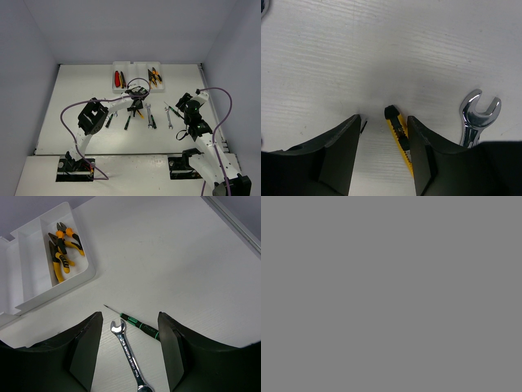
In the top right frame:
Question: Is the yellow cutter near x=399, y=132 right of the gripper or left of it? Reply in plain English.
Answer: Relative to the end effector, the yellow cutter near x=399, y=132 falls on the right.

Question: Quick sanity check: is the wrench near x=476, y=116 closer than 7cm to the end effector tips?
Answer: no

